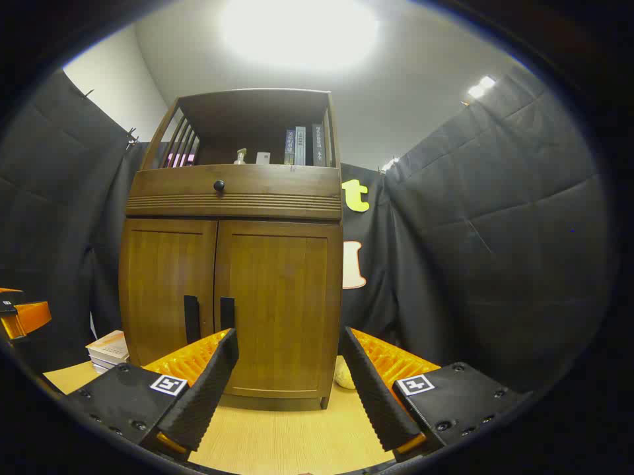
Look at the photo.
> Farther one, pixel (126, 373) or pixel (333, 268)?
Pixel (333, 268).
> Not the pixel distance, the real one: how far is pixel (137, 358) from pixel (245, 179) in inches? A rough figure will do.
Roughly 24 in.
> Can you tell how far pixel (137, 358) is from the camera in inches? A rough figure will do.
Roughly 13 in.
> what is distance of pixel (166, 256) to the camera
I need it in inches. A rough figure will do.
Roughly 16 in.
> nearer the camera? pixel (290, 154) or pixel (333, 167)
Pixel (333, 167).
> Is pixel (245, 179) at less than 8 in from the camera? Answer yes or no.
No.
